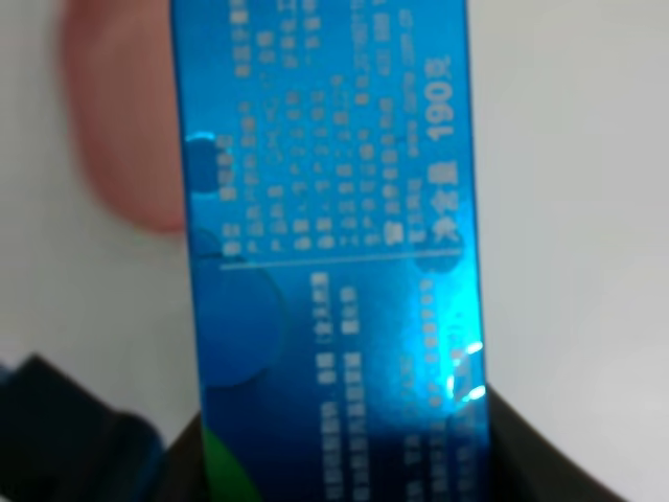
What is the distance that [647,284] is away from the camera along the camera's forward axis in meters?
0.32

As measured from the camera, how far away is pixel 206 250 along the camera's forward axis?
0.276 ft

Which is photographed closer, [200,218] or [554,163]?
[200,218]

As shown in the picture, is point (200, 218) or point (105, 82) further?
point (105, 82)

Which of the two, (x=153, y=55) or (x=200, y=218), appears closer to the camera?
(x=200, y=218)

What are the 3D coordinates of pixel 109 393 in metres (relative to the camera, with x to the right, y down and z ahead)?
(-0.100, 0.060, 0.276)

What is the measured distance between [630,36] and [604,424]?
195 mm

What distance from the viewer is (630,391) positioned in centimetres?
31.0

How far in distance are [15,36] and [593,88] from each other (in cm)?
27.5

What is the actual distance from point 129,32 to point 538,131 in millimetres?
197

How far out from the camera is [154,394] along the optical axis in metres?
0.28

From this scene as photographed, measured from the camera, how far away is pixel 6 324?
271 mm

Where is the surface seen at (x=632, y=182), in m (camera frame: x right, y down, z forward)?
(0.145, -0.036, 0.318)

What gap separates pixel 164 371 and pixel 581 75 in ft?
0.81

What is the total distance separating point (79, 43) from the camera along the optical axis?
28.4 cm

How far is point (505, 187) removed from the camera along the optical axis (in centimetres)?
31.3

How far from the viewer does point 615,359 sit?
0.31 m

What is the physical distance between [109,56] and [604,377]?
275mm

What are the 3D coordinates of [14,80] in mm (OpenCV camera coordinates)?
(-145, -77, 283)

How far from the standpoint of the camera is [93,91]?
0.930 feet

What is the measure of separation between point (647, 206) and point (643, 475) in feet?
0.43
